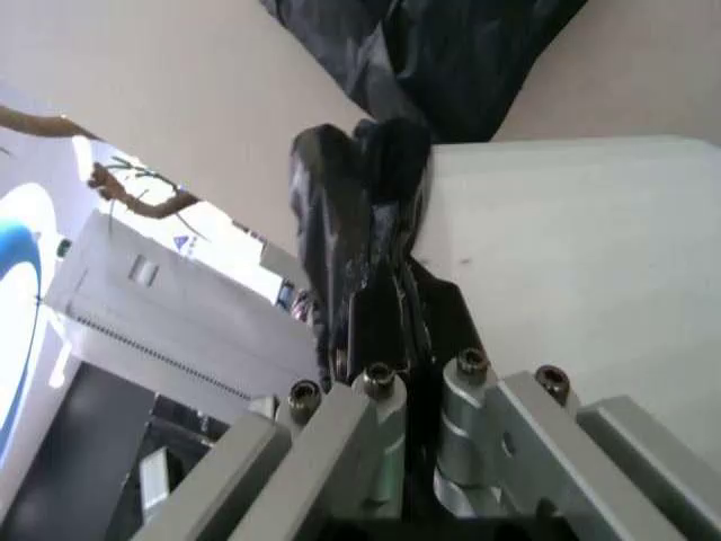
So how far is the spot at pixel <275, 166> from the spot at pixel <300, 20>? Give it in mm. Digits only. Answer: 272
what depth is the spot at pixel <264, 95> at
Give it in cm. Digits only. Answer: 56.6
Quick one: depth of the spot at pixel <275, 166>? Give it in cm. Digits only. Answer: 67.0
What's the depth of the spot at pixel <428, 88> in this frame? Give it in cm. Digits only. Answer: 37.0
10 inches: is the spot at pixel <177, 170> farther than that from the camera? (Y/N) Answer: Y
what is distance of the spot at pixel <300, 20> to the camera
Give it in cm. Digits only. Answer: 42.1
